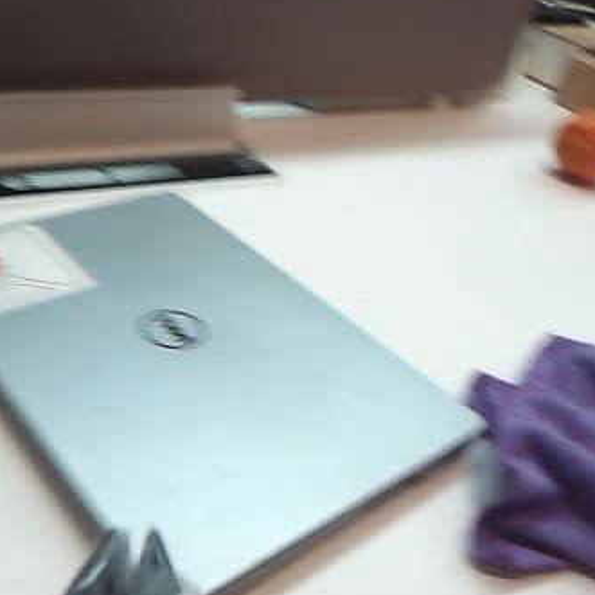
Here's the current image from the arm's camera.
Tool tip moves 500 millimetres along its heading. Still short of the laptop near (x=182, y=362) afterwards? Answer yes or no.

no

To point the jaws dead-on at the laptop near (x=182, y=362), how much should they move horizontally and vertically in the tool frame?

12 millimetres left and 224 millimetres down

